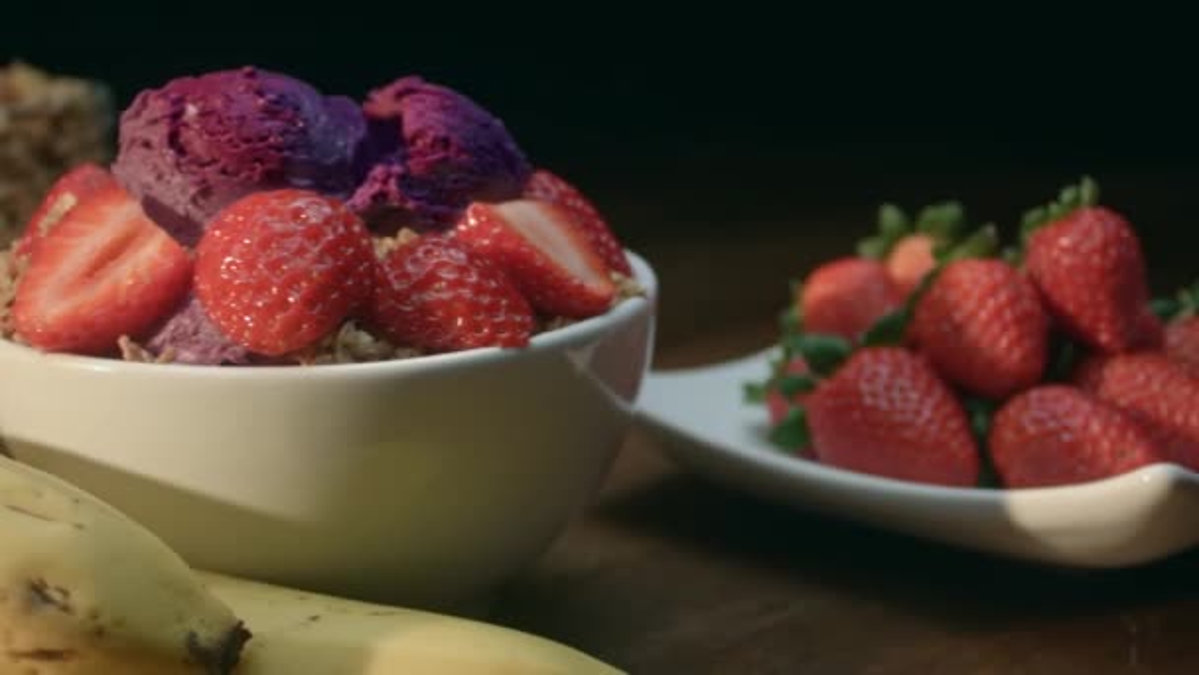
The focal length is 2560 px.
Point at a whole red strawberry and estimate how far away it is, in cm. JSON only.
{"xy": [282, 269], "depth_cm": 49.2}
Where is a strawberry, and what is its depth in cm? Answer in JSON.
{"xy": [99, 277], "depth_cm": 50.7}
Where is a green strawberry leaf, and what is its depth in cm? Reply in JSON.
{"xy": [1059, 206], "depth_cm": 62.7}
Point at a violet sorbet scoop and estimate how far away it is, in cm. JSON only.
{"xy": [233, 145], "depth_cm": 52.4}
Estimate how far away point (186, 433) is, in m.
0.492
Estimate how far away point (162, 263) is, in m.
0.504
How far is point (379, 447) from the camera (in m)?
0.495
